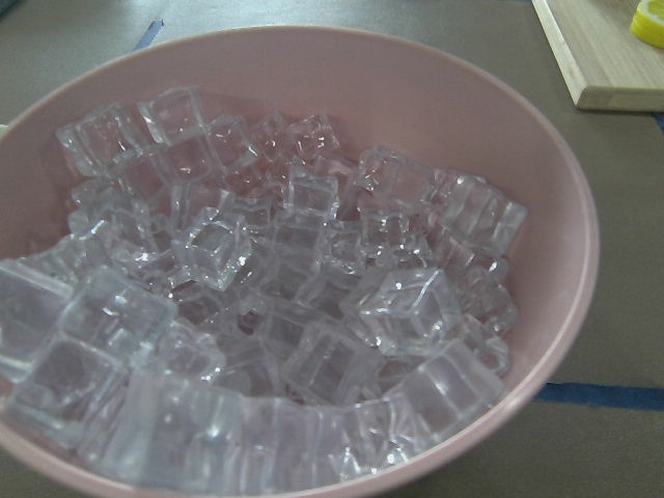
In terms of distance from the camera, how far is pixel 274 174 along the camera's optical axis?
23.8 centimetres

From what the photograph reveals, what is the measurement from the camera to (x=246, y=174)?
23.3 centimetres

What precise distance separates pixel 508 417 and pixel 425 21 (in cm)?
40.2

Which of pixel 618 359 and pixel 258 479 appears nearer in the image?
pixel 258 479

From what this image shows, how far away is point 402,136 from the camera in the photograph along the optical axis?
231mm

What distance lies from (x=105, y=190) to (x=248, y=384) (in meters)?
0.100

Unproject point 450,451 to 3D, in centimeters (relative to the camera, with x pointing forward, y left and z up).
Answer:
(11.6, -2.8, -4.8)

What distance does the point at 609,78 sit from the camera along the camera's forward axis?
336mm

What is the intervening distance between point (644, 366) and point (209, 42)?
24.5cm

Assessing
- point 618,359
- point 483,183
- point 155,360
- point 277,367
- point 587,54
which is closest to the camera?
point 155,360

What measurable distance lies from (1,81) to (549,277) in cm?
41.6

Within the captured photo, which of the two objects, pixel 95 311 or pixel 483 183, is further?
pixel 483 183

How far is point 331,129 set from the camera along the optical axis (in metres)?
0.242

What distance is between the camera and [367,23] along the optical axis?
42.7 cm

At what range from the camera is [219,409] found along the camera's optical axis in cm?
13.1

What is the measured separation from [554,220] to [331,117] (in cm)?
12.1

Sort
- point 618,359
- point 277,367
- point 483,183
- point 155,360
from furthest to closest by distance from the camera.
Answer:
1. point 618,359
2. point 483,183
3. point 277,367
4. point 155,360

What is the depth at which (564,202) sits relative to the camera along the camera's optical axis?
0.162m

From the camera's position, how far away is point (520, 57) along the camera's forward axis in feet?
1.265

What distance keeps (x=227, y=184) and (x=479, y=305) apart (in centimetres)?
12.8

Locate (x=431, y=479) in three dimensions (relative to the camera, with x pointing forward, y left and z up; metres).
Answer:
(0.187, -0.038, -0.088)

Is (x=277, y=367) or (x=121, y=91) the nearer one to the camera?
(x=277, y=367)

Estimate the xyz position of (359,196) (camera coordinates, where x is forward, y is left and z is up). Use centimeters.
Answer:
(23.3, -1.3, 2.7)
